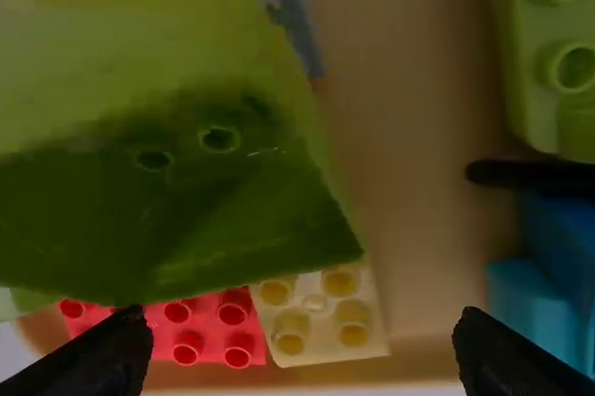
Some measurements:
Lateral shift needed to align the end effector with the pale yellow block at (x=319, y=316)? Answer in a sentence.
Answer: I need to move sideways to line up with the pale yellow block at (x=319, y=316), and the move is 0.2 inches right.
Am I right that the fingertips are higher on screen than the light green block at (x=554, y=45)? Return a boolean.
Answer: False.
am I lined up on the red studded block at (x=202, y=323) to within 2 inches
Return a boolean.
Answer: True
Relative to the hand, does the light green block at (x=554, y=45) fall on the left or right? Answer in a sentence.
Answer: The lateral correction needed for the light green block at (x=554, y=45) is to the right.
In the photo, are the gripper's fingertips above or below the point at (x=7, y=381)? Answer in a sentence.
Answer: In the photo, the gripper's fingertips are above the point at (x=7, y=381).
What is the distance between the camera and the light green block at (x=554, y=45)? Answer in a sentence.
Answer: The distance between the camera and the light green block at (x=554, y=45) comes out to 2.8 inches.
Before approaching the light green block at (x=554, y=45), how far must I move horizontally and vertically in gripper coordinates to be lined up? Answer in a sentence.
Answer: To center the light green block at (x=554, y=45) on the tool axis, the gripper moves 1.8 inches right and 2.6 inches up.
